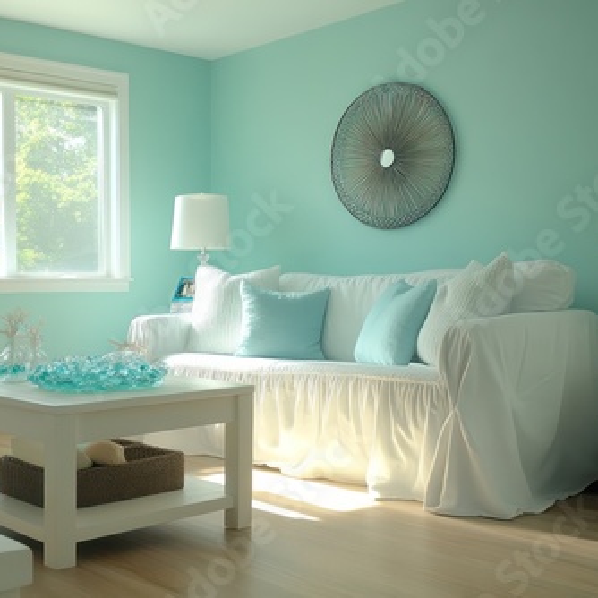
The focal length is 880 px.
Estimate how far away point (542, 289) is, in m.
3.527
